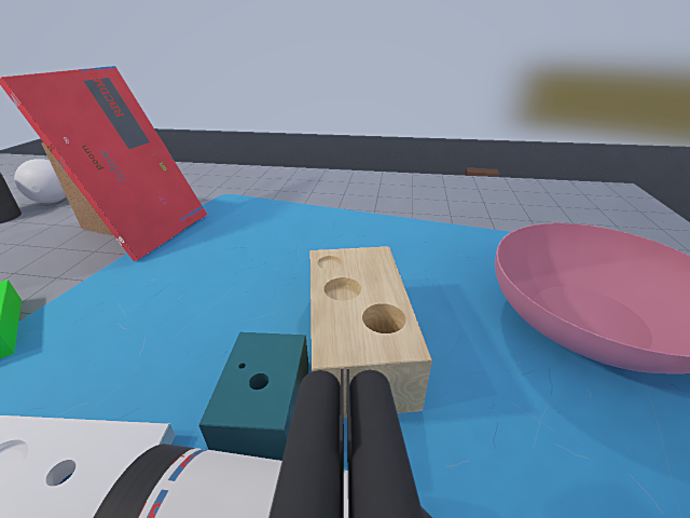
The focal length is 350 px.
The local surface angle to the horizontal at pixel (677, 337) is 31°.
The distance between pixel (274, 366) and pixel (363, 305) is 6.7 cm.
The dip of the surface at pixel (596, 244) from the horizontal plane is 66°.
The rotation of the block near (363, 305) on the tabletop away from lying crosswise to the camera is 85°.
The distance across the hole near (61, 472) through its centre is 1.3 cm.
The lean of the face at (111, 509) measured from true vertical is 84°.
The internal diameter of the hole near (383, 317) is 2.7 cm.
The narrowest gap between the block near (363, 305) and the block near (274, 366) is 0.4 cm.
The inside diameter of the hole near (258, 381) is 1.1 cm.
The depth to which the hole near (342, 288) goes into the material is 0.6 cm.
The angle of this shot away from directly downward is 57°.
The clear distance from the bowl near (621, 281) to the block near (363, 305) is 7.5 cm.
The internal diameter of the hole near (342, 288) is 2.6 cm.
